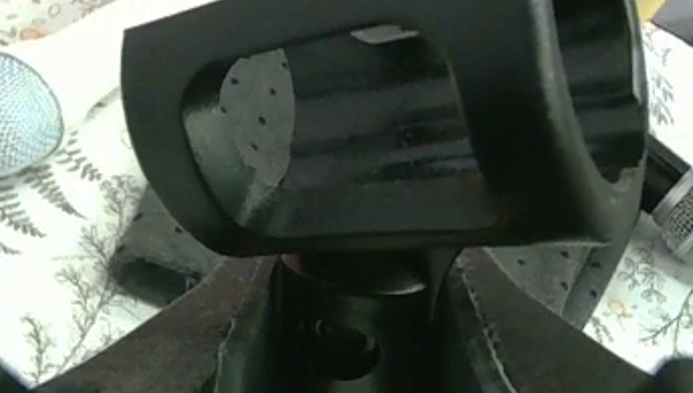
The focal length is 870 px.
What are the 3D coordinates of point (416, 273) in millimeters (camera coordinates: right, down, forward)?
(9, 9, 111)

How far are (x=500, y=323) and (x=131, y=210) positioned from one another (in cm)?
29.0

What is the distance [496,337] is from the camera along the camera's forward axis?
0.298 ft

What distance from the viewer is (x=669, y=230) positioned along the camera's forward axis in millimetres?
458

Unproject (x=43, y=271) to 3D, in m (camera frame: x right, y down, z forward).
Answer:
(-0.113, 0.027, 0.333)

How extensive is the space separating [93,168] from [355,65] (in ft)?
0.974

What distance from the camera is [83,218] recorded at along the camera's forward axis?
35.5cm

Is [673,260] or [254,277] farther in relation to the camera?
[673,260]

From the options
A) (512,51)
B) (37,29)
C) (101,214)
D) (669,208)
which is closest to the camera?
(512,51)

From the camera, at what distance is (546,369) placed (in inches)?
3.20

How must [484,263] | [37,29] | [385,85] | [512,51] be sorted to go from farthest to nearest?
[37,29] → [484,263] → [385,85] → [512,51]

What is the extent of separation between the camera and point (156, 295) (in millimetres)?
339

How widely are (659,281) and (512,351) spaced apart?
1.322ft

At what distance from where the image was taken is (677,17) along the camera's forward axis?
0.751 meters

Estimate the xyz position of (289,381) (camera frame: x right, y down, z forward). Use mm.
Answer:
(-7, 24, 119)

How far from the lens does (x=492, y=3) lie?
7.3 centimetres

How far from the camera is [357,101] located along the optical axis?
0.099m

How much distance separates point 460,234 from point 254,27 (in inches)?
1.15

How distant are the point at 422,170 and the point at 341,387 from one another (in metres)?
0.036

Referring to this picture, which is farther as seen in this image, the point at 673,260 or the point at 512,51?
the point at 673,260

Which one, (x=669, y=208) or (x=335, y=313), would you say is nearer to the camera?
(x=335, y=313)

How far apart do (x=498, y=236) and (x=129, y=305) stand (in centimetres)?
27.1

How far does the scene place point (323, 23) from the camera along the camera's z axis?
81 mm
